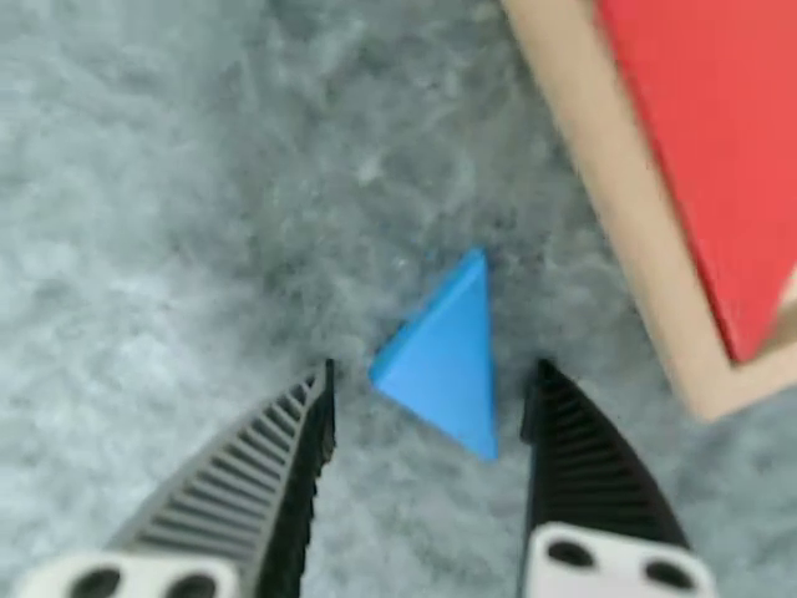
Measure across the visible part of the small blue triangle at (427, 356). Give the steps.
Real span ~ 2.5 cm
Edge pixels: (374, 359), (492, 353)
Span in the image = sqrt((492 - 374)**2 + (359 - 353)**2) = 118 px
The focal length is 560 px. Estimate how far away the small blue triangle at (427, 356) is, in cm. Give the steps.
Distance = focal length * real span / span in the image = 560 * 2.5 / 118 = 11.9 cm
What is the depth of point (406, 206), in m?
0.108
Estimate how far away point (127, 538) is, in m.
0.078
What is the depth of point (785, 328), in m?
0.110
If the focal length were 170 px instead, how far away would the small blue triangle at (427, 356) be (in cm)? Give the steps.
Distance = focal length * real span / span in the image = 170 * 2.5 / 118 = 3.6 cm
